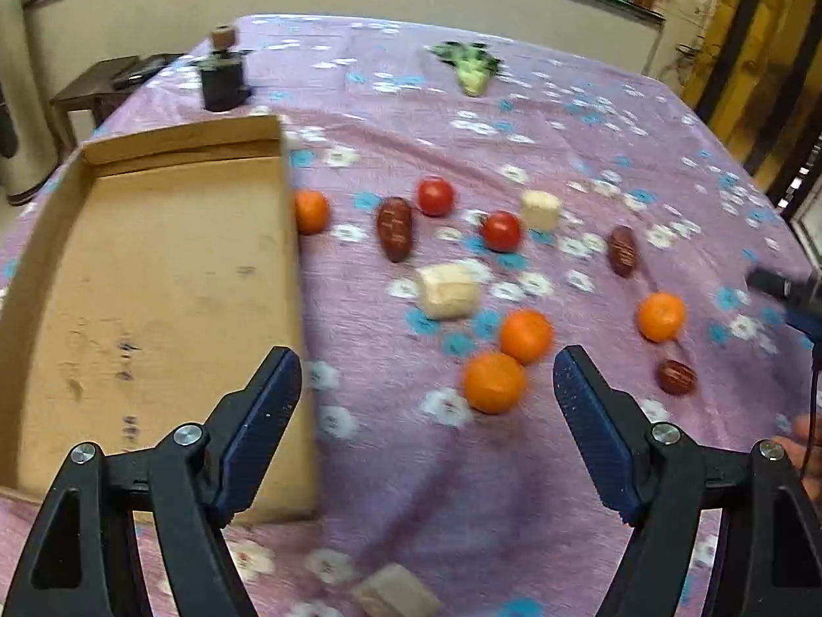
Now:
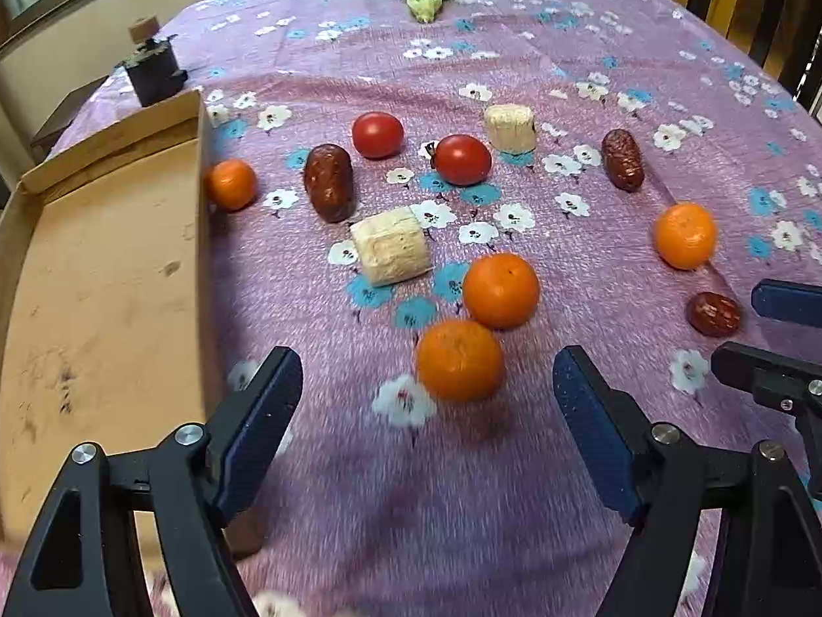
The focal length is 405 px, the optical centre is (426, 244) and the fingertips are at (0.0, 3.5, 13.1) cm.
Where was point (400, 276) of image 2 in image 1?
[452, 315]
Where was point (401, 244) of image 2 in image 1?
[458, 291]
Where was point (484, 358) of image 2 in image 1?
[512, 383]
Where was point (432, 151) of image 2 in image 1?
[484, 222]
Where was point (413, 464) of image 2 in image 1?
[454, 455]
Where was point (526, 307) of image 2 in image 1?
[543, 351]
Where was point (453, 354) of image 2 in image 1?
[492, 376]
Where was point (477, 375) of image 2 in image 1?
[506, 395]
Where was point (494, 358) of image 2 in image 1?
[518, 384]
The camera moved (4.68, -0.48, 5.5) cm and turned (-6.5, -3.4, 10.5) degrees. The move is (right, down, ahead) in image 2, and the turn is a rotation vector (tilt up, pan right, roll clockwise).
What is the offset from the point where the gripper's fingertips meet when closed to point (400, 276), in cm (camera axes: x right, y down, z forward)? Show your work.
Match in image 1: (452, 315)
Lens distortion: small
Corrected for the turn = (452, 315) rotated by (6.5, 3.4, -10.5) degrees = (484, 261)
Parallax in x = 484 - 400 = 84 px
Pixels from centre = 484 - 426 = 58 px
Depth = (focal length * move right - pixels from centre * move ahead) / parallax = (405 * 4.68 - 58 * 5.5) / 84 = (1895.4 - 319) / 84 = 1576.4 / 84 = 18.8 cm
Right of the camera = (x - centre x) * depth / focal length = (400 - 426) * 18.8 / 405 = -1.2 cm
Down from the camera = (y - centre y) * depth / focal length = (276 - 244) * 18.8 / 405 = 1.5 cm
From the fingertips = (right, down, depth) - fingertips = (-1.2, 1.5, 18.8) - (0.0, 3.5, 13.1) = (-1.2, -2.0, 5.7) cm
Would closing now pinch that exact spot? no
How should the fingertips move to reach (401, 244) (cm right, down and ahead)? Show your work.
Match in image 1: (458, 291)
Lens distortion: small
Corrected for the turn = (458, 291) rotated by (6.5, 3.4, -10.5) degrees = (486, 236)
Parallax in x = 486 - 401 = 85 px
Pixels from centre = 486 - 426 = 60 px
Depth = (focal length * move right - pixels from centre * move ahead) / parallax = (405 * 4.68 - 60 * 5.5) / 85 = (1895.4 - 330) / 85 = 1565.4 / 85 = 18.4 cm
Right of the camera = (x - centre x) * depth / focal length = (401 - 426) * 18.4 / 405 = -1.1 cm
Down from the camera = (y - centre y) * depth / focal length = (244 - 244) * 18.4 / 405 = 0.0 cm
From the fingertips = (right, down, depth) - fingertips = (-1.1, 0.0, 18.4) - (0.0, 3.5, 13.1) = (-1.1, -3.5, 5.3) cm
Would closing now pinch that exact spot? no
